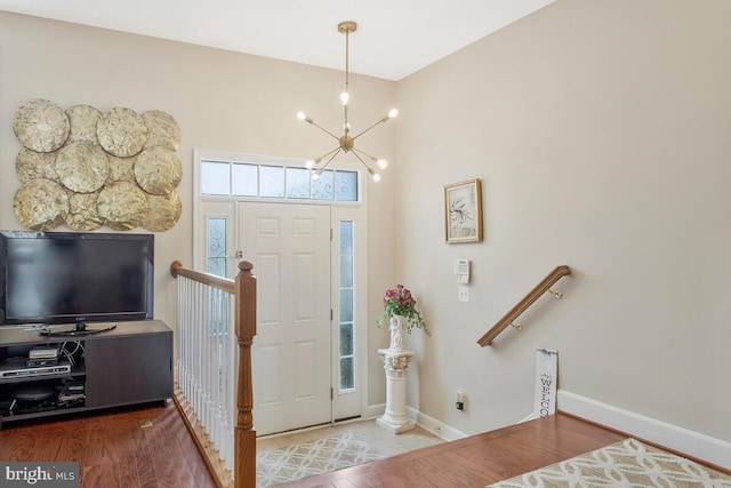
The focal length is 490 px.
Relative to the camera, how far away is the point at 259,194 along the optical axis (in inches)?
160

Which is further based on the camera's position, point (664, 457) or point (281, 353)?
point (281, 353)

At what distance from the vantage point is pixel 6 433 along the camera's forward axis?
2.59 m

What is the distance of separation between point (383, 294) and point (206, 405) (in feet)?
7.73

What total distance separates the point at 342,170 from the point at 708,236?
287cm

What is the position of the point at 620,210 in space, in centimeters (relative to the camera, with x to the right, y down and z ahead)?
(140, -18, 271)

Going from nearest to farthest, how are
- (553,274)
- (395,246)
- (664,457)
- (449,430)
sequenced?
(664,457)
(553,274)
(449,430)
(395,246)

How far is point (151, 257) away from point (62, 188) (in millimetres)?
760

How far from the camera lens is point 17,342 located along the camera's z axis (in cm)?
279

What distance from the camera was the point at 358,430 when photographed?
166 inches

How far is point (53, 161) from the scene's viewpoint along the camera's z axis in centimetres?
329

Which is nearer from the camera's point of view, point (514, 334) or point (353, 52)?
point (514, 334)

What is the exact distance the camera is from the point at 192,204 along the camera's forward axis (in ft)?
12.3

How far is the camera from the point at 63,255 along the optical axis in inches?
120

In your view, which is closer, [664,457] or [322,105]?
[664,457]

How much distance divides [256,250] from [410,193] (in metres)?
1.48

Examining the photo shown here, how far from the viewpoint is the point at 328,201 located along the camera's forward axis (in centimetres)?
436

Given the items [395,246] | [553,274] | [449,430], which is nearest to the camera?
[553,274]

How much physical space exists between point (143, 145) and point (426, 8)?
2.20 m

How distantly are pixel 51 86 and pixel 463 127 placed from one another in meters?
2.94

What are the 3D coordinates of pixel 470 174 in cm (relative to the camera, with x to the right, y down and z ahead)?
(80, -54, 379)

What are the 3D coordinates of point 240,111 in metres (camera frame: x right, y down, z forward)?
(-1.01, -1.07, 3.98)

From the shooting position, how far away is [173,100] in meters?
3.72
